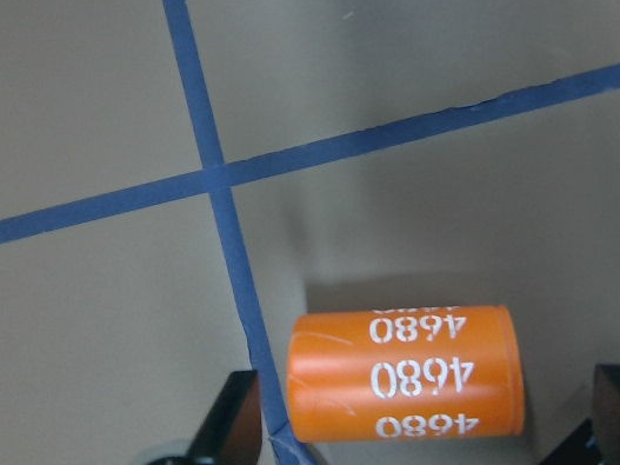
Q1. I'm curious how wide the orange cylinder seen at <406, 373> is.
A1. 4.4 centimetres.

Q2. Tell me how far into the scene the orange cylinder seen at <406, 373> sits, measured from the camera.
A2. 18.5 centimetres.

